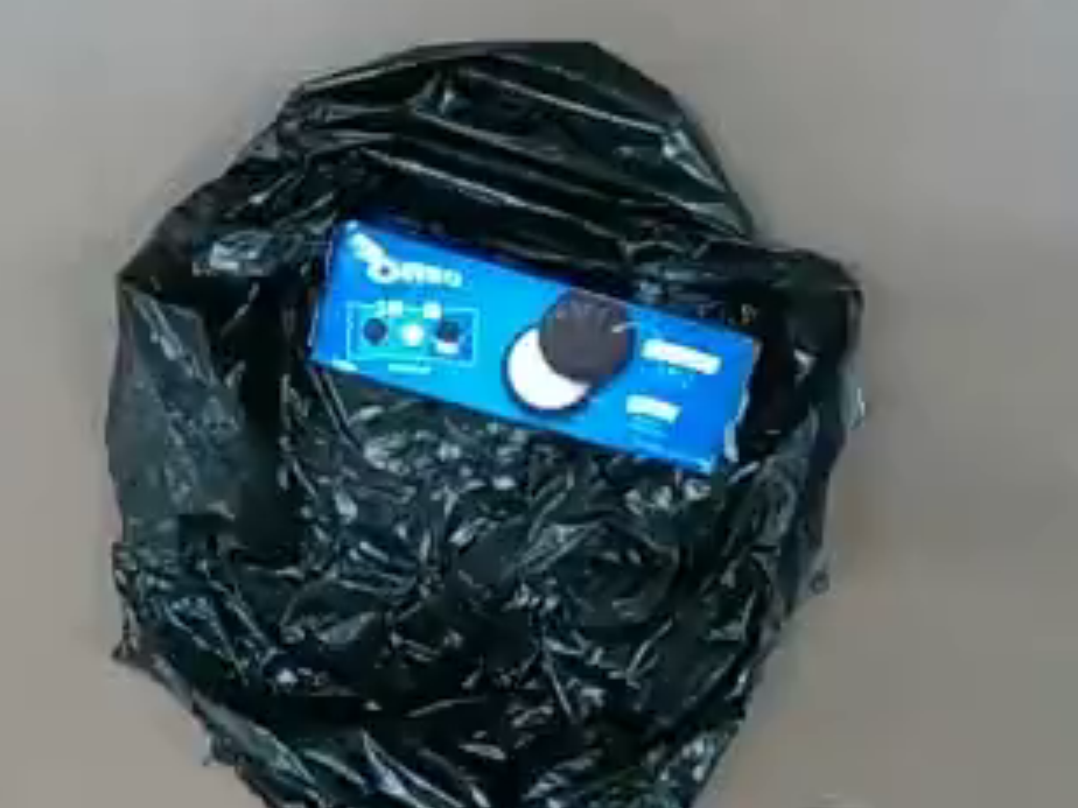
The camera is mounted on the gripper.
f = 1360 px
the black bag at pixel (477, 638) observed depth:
64.6cm
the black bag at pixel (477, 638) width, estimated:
32.6cm
